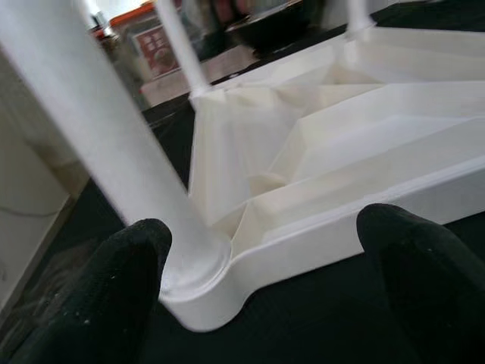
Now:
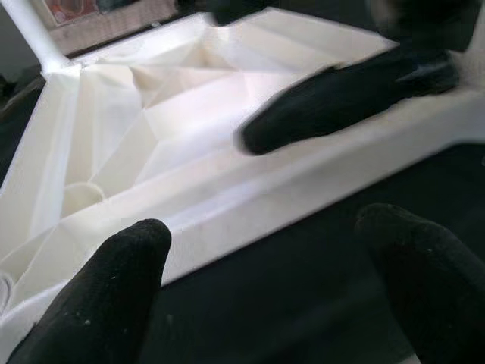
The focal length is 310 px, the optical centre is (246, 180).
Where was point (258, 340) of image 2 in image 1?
out of view
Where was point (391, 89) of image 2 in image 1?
out of view
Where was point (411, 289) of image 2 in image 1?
on the gripper
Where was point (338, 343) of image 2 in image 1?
out of view
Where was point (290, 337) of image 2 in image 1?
out of view
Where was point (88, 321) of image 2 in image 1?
on the gripper
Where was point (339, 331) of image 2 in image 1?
out of view
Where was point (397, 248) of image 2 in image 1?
on the gripper
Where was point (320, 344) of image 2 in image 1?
out of view
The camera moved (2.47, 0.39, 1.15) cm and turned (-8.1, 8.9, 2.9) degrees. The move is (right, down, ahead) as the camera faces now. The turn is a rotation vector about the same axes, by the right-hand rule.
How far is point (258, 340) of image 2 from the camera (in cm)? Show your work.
Same point in image 1: out of view, so can't triangulate
Depth ≈ 12.9 cm
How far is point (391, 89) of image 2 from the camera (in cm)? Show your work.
Same point in image 1: out of view, so can't triangulate
Depth ≈ 9.7 cm
